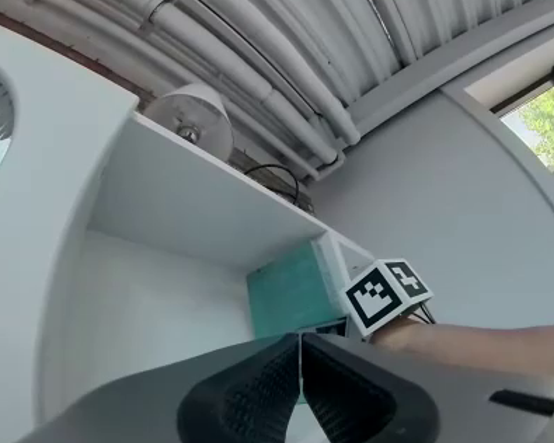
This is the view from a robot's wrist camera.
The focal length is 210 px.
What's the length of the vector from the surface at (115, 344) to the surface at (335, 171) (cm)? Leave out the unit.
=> 130.7
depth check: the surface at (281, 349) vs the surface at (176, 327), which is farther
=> surface at (176, 327)
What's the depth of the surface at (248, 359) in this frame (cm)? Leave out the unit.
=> 7.1
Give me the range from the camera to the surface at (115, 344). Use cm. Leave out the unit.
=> 25.2
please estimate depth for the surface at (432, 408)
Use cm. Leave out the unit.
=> 3.4
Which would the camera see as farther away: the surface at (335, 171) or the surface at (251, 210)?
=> surface at (335, 171)
